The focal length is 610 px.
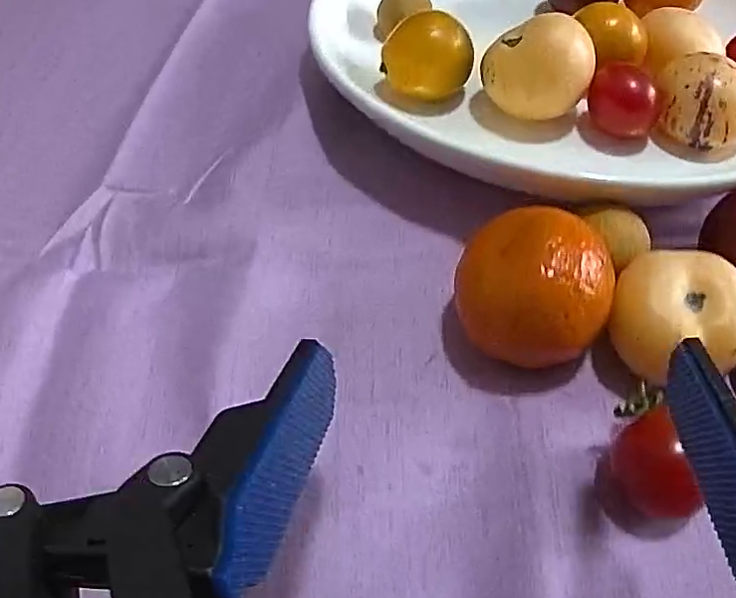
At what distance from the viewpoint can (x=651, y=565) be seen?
14.1 centimetres

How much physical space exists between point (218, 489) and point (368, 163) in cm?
17.9

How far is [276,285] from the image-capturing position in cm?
20.9

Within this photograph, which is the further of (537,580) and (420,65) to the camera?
(420,65)

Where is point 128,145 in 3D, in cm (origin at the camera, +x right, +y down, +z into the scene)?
(-11.3, -6.5, 26.3)

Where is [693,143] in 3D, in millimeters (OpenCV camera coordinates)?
(128, -60, 212)

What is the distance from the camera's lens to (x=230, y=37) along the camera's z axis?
0.314 metres

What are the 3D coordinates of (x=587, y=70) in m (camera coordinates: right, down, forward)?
(0.082, -0.087, 0.211)

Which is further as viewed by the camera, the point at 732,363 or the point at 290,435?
the point at 732,363

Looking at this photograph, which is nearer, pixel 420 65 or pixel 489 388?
pixel 489 388

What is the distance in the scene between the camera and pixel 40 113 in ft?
0.942

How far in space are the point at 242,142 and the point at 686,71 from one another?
18.9 centimetres

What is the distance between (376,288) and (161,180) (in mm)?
109

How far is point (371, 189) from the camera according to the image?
0.234 meters

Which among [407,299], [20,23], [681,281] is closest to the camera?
[681,281]

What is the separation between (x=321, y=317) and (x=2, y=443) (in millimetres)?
122

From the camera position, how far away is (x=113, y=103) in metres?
0.285

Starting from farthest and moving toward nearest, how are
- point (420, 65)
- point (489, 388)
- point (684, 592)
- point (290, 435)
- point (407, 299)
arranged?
point (420, 65), point (407, 299), point (489, 388), point (684, 592), point (290, 435)

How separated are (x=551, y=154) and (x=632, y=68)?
1.91 inches

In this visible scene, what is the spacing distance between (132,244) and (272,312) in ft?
0.224

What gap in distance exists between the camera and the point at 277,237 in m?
0.223

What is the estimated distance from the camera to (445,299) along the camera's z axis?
0.201 metres

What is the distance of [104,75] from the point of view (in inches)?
11.97
